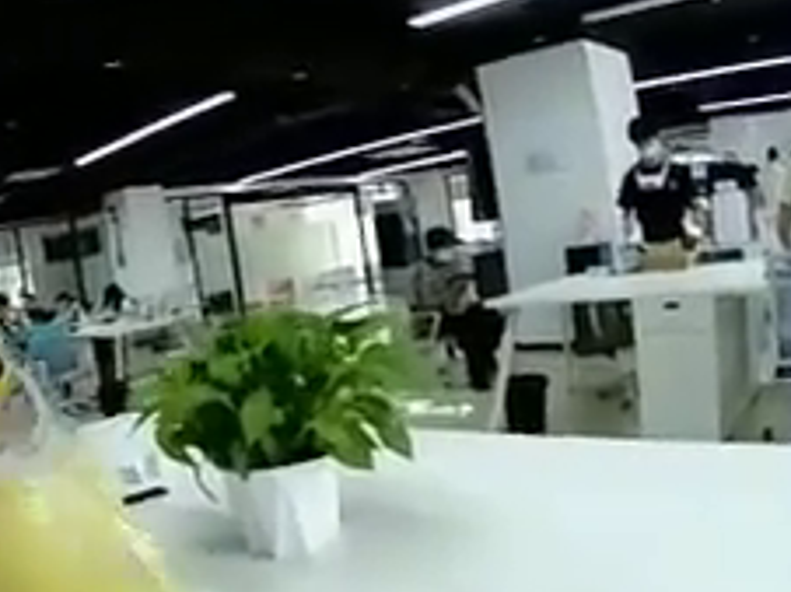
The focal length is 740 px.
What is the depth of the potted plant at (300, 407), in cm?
94.4
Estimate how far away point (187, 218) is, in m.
5.933
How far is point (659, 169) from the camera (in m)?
3.932
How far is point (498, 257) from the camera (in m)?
5.948
